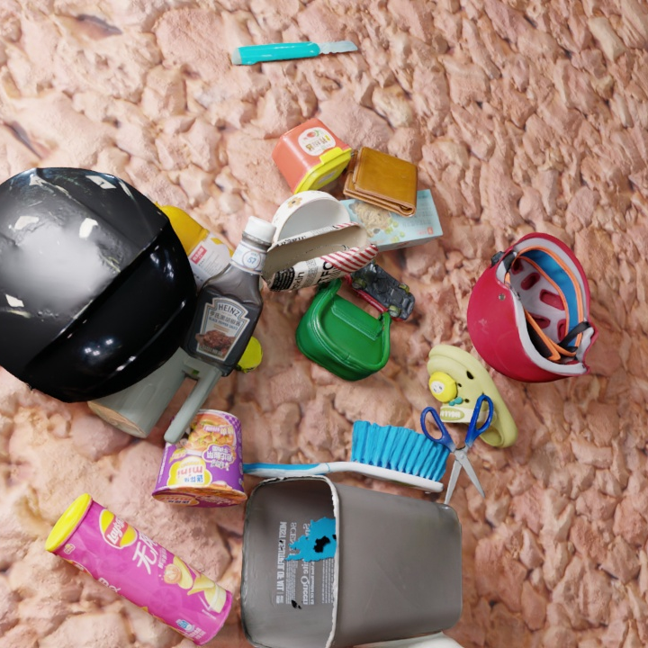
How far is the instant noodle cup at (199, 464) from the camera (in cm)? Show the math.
Opposite edges: (201, 410), (201, 507)
True size ≈ 11.5 cm
Size in pixels = 507 - 410 = 97 px
Focal length ≈ 830 px
Distance from the camera = focal length · true size / size in pixels = 830 · 11.5 / 97 = 98.4 cm
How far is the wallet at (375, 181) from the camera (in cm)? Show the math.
Opposite edges: (347, 168), (417, 192)
True size ≈ 10.6 cm
Size in pixels = √((417 - 347)² + (192 - 168)²) = 74 px
Distance from the camera = focal length · true size / size in pixels = 830 · 10.6 / 74 = 118.9 cm
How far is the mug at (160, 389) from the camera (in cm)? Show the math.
Opposite edges: (118, 429), (221, 370)
True size ≈ 13.8 cm
Size in pixels = √((221 - 118)² + (429 - 370)²) = 119 px
Distance from the camera = focal length · true size / size in pixels = 830 · 13.8 / 119 = 96.3 cm
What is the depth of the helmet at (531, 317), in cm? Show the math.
Opposite edges: (531, 232), (531, 382)
True size ≈ 23.0 cm
Size in pixels = 382 - 232 = 150 px
Distance from the camera = focal length · true size / size in pixels = 830 · 23.0 / 150 = 127.3 cm
